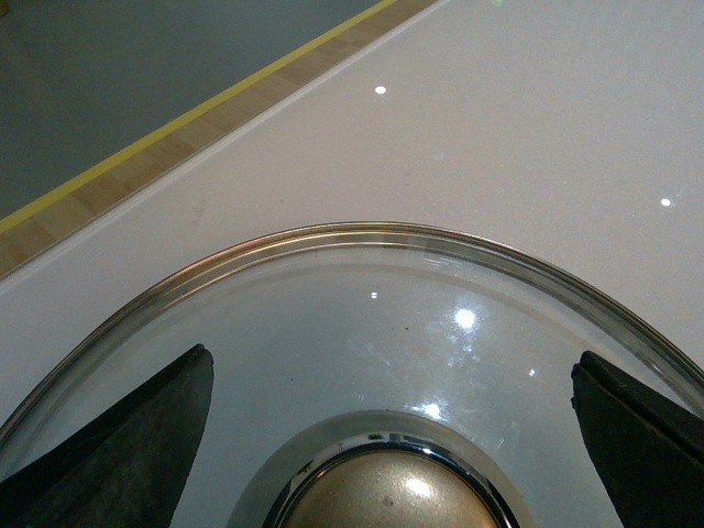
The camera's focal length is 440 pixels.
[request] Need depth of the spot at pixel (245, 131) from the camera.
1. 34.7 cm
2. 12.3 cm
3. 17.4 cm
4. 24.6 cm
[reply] 4. 24.6 cm
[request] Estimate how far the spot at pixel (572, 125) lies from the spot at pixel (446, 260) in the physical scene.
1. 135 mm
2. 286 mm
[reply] 1. 135 mm
